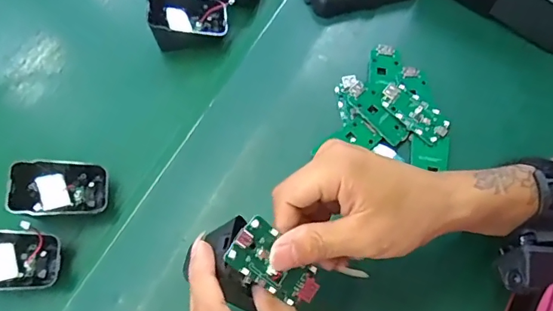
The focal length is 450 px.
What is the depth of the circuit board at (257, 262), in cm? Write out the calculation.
Opposite edges: (236, 233), (309, 302)
Physical size: about 6.0 cm
Size in the image = sqrt((309 - 236)^2 + (302 - 233)^2) = 100 px
Distance from the camera = focal length * physical size / size in the image = 450 * 6.0 / 100 = 27.0 cm
